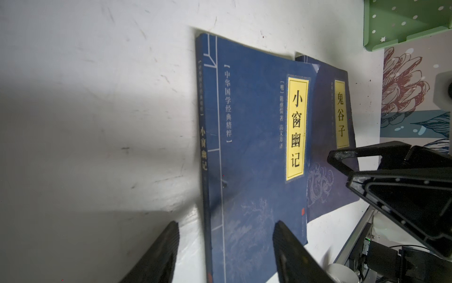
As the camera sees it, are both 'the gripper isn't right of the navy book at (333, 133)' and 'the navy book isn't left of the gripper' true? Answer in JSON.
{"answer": "yes"}

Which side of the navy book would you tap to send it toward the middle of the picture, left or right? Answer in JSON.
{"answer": "right"}

